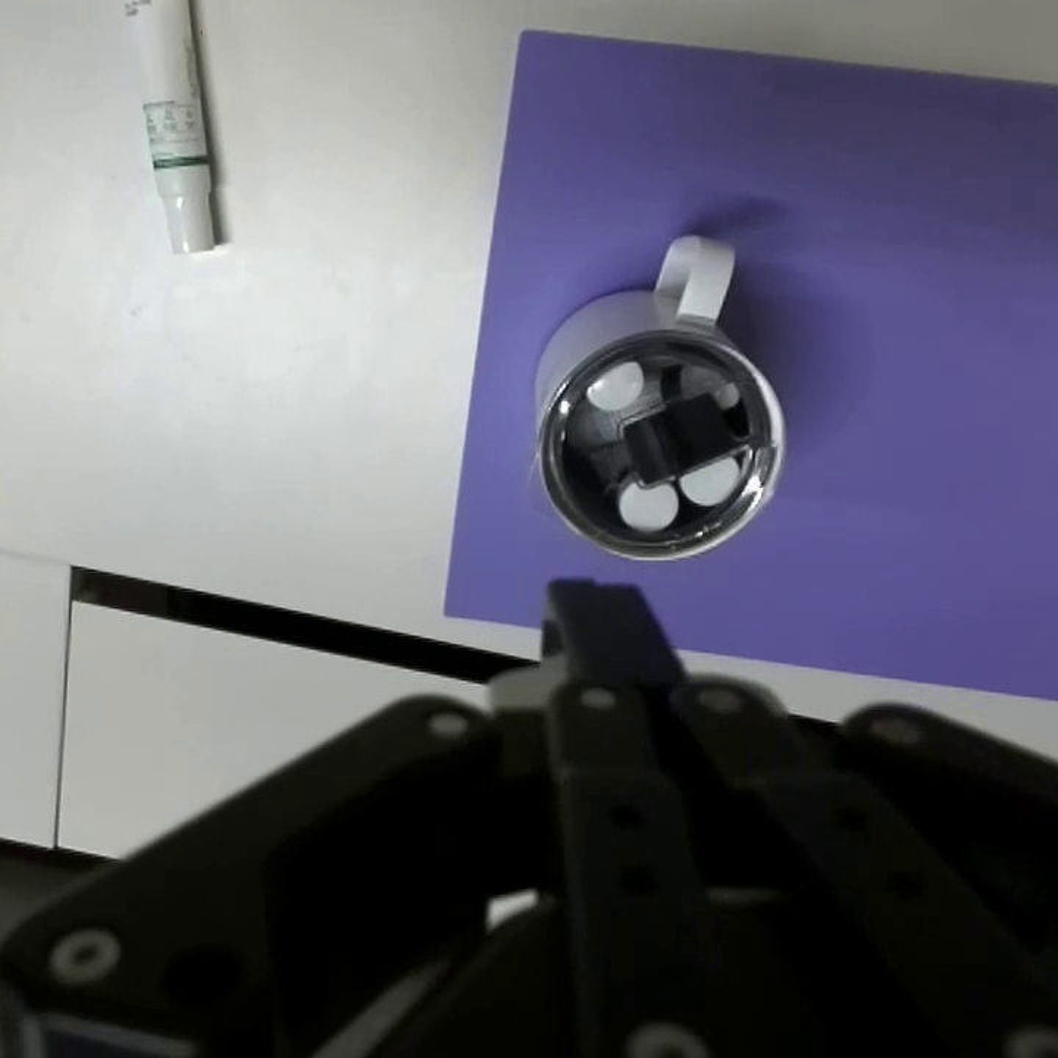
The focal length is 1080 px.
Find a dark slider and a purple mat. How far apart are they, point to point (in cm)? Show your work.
Dark slider: at (682, 437), depth: about 38.1 cm
Purple mat: at (986, 440), depth: about 46.6 cm
Gap across the image: about 15.3 cm
Depth gap = 46.6 - 38.1 = 8.5 cm
Straight-line distance = sqrt(gap across the image^2 + depth gap^2) = sqrt(15.3^2 + 8.5^2) = 17.5 cm
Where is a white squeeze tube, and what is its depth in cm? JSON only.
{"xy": [177, 128], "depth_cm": 43.5}
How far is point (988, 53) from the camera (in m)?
0.412
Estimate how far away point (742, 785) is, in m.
0.107
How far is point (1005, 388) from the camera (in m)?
0.457
